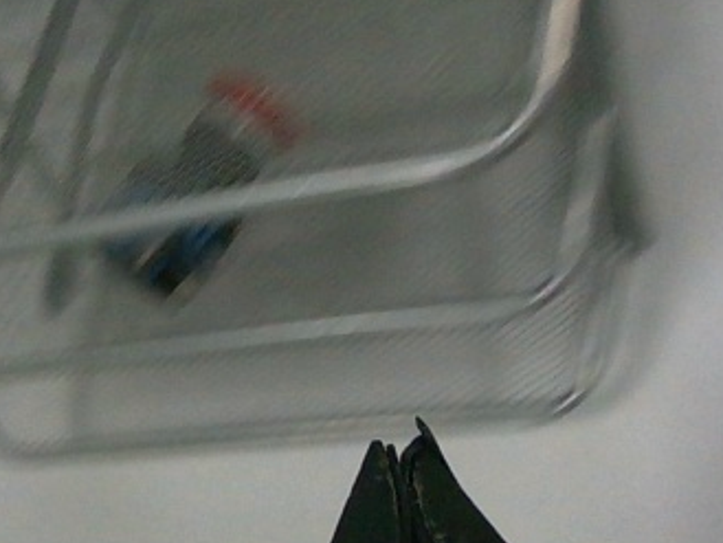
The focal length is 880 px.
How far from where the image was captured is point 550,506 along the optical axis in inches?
12.41

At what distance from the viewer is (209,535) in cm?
34.1

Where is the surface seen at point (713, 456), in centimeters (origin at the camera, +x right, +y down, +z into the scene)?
(12.1, 6.4, 31.3)

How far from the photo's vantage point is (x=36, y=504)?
369mm

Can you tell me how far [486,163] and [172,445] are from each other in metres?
0.219

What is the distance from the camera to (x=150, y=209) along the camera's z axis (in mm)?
227

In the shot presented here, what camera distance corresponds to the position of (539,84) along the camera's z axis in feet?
0.657

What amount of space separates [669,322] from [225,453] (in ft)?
0.600

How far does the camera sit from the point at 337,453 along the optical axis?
34.5 cm

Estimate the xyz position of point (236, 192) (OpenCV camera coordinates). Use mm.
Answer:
(-32, -20, 221)

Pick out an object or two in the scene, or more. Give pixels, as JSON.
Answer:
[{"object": "rack", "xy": [554, 97]}]

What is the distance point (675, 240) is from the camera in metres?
0.364

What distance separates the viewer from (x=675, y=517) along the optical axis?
0.998ft
